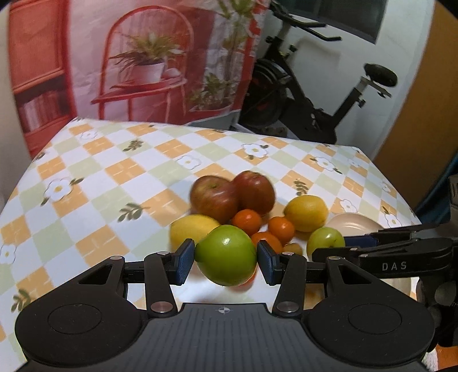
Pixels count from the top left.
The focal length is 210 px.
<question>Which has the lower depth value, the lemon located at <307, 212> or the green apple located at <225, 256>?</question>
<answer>The green apple is nearer the lens.</answer>
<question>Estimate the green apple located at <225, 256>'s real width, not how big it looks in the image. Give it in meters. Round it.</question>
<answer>Probably around 0.04 m.</answer>
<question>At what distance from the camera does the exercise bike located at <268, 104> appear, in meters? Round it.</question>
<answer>1.33 m or so.</answer>
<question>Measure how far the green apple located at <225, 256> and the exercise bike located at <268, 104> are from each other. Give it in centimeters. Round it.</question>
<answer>Estimated: 139 cm.</answer>
